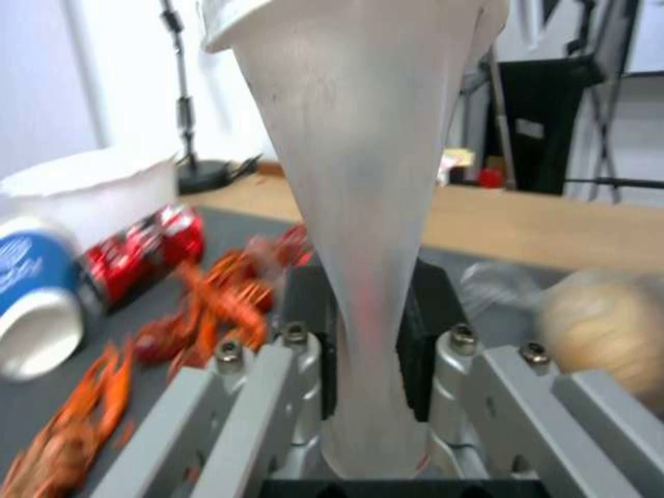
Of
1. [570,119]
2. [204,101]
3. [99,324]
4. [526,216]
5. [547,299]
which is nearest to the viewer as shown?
[547,299]

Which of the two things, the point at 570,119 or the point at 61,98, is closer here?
the point at 61,98

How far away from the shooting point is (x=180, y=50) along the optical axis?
774mm

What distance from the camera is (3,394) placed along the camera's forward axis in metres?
0.286

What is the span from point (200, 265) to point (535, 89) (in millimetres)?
2287

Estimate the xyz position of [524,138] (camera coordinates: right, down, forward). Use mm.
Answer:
(1255, -541, 2191)

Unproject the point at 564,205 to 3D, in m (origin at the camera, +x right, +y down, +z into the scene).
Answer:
(0.378, -0.053, 0.544)

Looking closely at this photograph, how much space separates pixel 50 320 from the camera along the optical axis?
0.975 ft

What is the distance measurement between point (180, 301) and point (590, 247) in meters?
0.510

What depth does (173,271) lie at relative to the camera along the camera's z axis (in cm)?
43.6

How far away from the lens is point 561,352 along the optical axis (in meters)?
0.247

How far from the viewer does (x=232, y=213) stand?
0.595m

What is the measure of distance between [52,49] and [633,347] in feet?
4.465

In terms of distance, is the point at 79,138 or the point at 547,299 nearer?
the point at 547,299

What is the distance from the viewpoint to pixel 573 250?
0.425 metres

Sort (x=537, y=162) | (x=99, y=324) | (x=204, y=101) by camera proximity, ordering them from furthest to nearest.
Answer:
1. (x=537, y=162)
2. (x=204, y=101)
3. (x=99, y=324)

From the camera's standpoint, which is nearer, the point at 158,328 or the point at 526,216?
the point at 158,328

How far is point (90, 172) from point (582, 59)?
5.847 ft

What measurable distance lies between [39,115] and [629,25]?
247.9 centimetres

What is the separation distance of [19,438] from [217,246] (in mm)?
275

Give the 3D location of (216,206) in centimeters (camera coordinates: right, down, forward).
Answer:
(-22.3, -6.0, 63.9)

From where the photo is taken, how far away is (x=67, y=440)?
0.700 feet

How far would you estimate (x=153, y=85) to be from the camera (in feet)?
3.171
